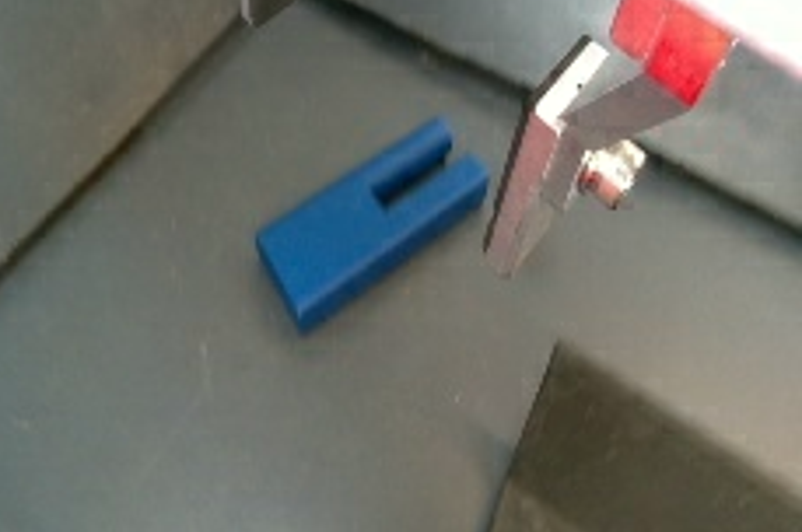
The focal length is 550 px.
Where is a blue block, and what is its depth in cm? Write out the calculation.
Location: (341, 239)
Opposite edges: (279, 284), (468, 157)
Span in pixels = sqrt((468 - 279)^2 + (284 - 157)^2) = 228 px
Real span ≈ 9.7 cm
Distance = focal length * real span / span in pixels = 550 * 9.7 / 228 = 23.4 cm
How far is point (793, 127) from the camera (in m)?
0.24
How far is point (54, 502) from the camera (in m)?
0.19
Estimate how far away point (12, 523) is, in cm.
18.7
